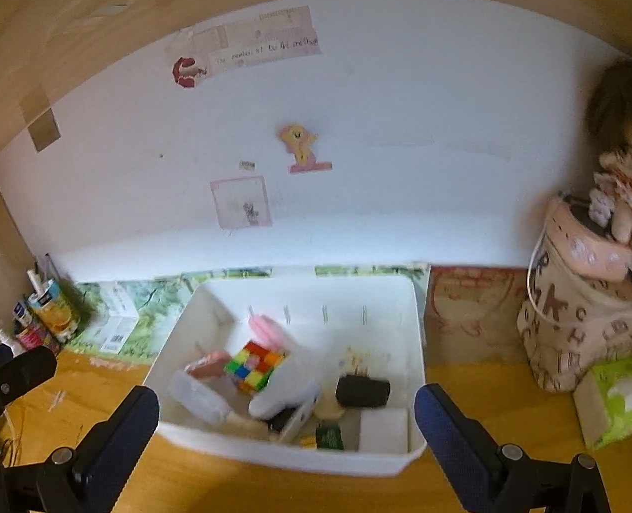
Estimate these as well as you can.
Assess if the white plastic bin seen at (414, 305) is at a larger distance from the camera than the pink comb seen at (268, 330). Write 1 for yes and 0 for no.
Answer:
0
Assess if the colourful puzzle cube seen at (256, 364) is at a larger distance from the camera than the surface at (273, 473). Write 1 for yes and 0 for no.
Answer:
1
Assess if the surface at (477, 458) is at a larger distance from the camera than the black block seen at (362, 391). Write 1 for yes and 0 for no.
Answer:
0
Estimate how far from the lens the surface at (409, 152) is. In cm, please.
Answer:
~31.8cm.
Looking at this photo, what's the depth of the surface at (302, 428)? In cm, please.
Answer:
~30.6cm.
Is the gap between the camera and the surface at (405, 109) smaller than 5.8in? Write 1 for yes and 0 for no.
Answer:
0
